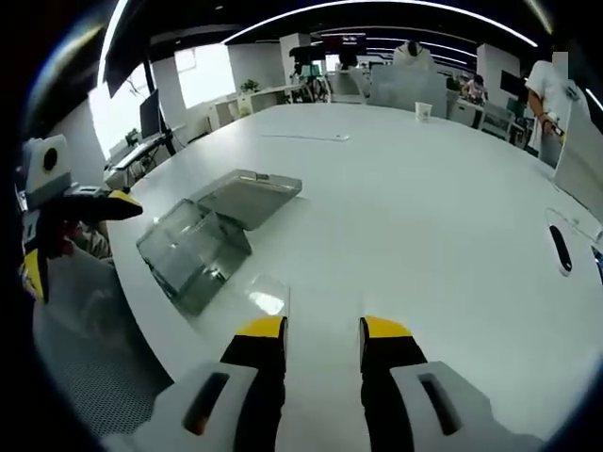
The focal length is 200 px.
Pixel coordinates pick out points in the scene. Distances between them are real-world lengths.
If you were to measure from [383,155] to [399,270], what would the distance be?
0.978ft

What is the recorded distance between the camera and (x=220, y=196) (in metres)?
0.302

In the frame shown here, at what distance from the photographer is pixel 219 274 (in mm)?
194

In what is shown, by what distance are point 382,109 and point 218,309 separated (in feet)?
3.290

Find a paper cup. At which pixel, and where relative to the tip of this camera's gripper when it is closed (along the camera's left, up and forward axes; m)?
(421,111), offset (-0.403, 0.522, 0.484)

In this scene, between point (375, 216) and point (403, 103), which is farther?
point (403, 103)

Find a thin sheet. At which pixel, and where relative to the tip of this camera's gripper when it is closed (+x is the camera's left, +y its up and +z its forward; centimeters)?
[305, 137], offset (4.6, 32.2, 40.7)

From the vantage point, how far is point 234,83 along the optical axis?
12.940ft

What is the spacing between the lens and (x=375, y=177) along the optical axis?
0.338 metres

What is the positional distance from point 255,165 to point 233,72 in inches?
224.23

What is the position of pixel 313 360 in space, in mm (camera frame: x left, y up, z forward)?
(4, -114, 145)

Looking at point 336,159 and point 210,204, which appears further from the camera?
point 336,159

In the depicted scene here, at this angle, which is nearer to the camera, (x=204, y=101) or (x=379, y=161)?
(x=379, y=161)

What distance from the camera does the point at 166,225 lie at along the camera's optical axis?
252 millimetres

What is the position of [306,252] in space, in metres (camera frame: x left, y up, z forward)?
(0.013, -0.029, 0.233)

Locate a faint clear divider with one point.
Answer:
(323,305)

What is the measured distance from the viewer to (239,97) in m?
3.284

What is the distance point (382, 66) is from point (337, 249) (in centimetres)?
118.3

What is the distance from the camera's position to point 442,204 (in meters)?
0.270

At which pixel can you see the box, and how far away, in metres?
(193, 253), 0.192 metres

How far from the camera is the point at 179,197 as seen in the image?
380 millimetres
